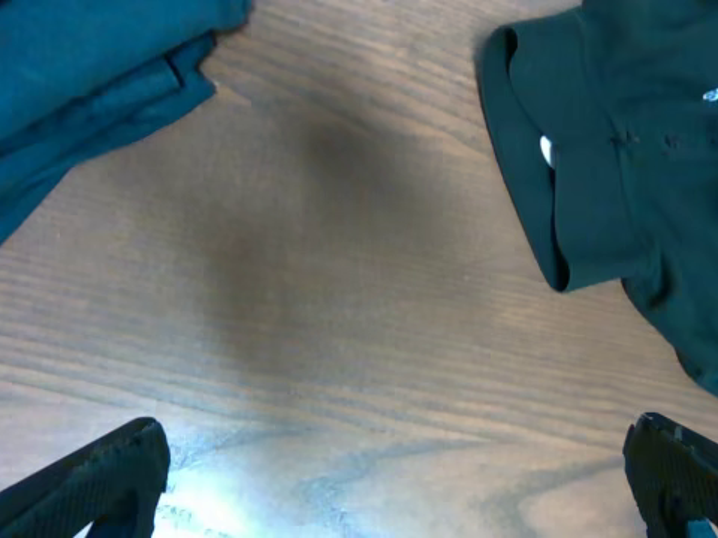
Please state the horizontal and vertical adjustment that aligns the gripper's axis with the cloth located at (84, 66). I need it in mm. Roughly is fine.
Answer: The in-plane displacement from the gripper axis to the cloth located at (84, 66) amounts to 144 mm left and 59 mm up.
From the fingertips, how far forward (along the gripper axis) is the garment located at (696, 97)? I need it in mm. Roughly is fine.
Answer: The garment located at (696, 97) lies ahead of the gripper tips, along the gripper axis, by 317 mm.
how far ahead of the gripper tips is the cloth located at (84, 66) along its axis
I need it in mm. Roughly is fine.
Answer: For the fingertips to be even with the cloth located at (84, 66), the arm must advance 169 mm.
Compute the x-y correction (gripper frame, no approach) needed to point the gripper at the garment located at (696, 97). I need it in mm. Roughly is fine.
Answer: Aligning the claw with the garment located at (696, 97) in the tool frame takes 227 mm right and 28 mm up.
